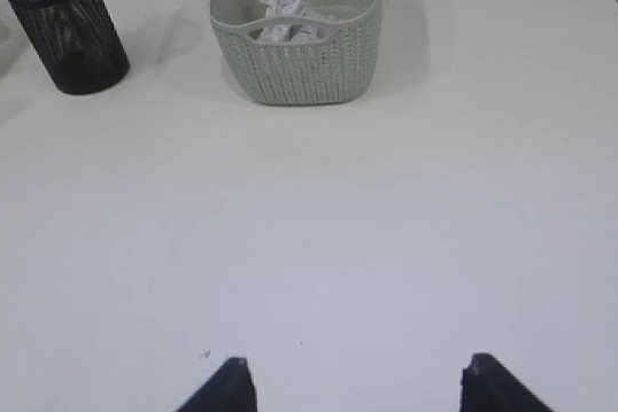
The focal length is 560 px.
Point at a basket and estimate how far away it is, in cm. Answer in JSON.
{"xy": [330, 69], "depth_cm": 51.3}
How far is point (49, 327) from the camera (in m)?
0.416
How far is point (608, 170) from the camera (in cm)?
47.5
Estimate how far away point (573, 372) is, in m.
0.368
